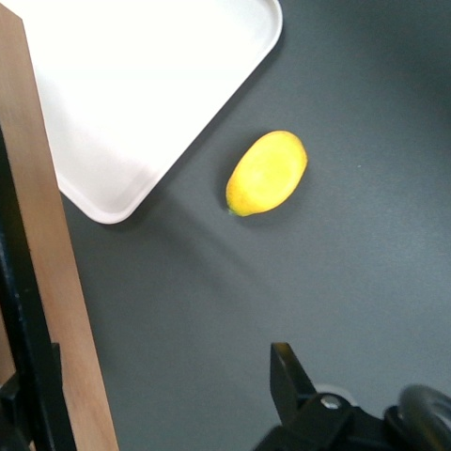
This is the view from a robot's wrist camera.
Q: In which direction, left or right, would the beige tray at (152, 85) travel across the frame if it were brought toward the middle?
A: right
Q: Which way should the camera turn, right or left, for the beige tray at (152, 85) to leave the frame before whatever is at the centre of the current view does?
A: right
